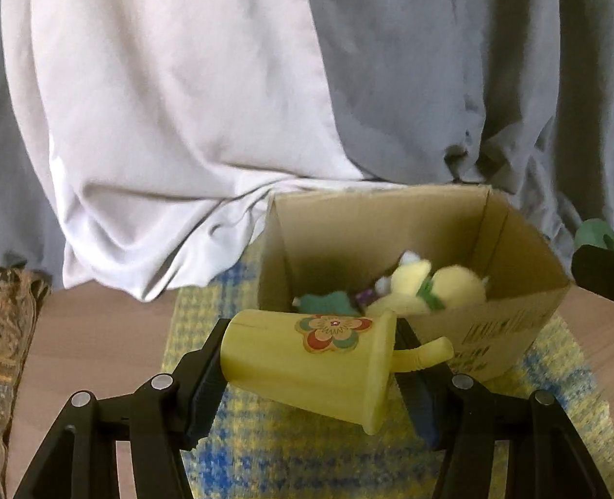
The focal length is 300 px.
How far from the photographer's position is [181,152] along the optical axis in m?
0.36

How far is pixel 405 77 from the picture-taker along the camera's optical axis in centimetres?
31.7

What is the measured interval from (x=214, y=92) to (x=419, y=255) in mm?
321

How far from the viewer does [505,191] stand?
0.42m

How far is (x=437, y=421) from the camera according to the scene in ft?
0.22

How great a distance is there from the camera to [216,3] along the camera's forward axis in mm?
246

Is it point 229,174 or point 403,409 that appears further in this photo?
point 229,174

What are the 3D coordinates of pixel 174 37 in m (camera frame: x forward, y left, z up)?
(0.269, 0.163, 0.258)

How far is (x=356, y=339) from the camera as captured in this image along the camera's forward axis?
0.289 ft

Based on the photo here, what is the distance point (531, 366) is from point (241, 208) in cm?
47.5

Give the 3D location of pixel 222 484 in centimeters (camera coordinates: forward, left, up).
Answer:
(21.0, 8.1, -22.3)

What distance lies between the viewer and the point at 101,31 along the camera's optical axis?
0.650 feet

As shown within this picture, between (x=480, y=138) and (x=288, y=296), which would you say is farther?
(x=480, y=138)

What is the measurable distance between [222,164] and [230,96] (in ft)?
0.37

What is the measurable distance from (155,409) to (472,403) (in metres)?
0.09

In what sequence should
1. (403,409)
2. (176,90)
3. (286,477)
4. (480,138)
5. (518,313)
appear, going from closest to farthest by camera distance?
(518,313), (286,477), (403,409), (176,90), (480,138)

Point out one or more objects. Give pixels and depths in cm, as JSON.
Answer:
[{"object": "open cardboard box", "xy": [529, 316], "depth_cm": 17.6}, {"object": "green soft toy", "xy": [325, 302], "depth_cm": 33.6}, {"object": "yellow toy cup", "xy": [310, 365], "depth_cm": 8.8}, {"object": "yellow plush toy", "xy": [441, 287], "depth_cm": 24.5}]

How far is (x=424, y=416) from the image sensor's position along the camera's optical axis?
73 mm
